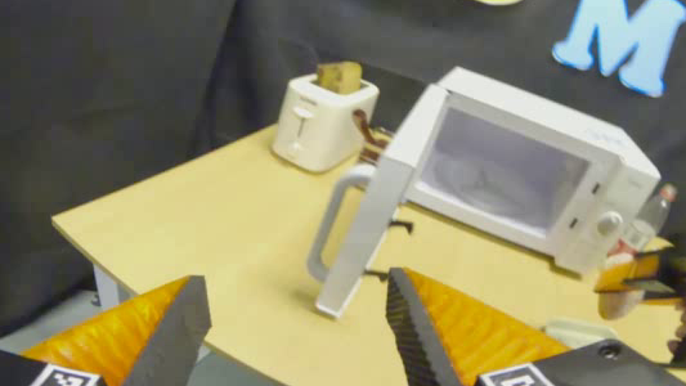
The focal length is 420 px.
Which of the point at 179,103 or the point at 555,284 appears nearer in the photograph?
the point at 555,284

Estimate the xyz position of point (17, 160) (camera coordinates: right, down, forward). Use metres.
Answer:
(-0.715, -0.034, 0.707)

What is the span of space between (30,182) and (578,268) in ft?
3.92

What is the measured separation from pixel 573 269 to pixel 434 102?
0.48m

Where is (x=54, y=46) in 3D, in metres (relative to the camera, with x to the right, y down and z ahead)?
(-0.600, -0.310, 0.648)

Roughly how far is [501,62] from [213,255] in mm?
919

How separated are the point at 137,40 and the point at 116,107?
0.20 metres

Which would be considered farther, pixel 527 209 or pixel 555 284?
pixel 527 209

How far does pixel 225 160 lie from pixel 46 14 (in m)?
0.51

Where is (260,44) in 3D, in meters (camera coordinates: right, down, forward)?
(-0.243, -0.495, 1.123)

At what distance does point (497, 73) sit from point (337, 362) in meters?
0.93

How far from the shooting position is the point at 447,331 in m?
0.11

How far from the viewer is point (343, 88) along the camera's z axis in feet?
2.69

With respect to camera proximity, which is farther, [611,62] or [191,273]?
[611,62]

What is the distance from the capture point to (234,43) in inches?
44.72

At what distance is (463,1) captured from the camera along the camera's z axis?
96.6 centimetres

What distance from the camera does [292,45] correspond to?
43.67 inches

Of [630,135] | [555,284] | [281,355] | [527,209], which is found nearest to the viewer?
[281,355]

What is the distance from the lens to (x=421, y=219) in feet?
2.59

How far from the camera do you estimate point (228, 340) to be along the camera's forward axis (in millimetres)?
453

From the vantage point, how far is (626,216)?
0.62 meters

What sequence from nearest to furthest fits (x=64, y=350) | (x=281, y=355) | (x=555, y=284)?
1. (x=64, y=350)
2. (x=281, y=355)
3. (x=555, y=284)

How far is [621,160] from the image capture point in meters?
0.59
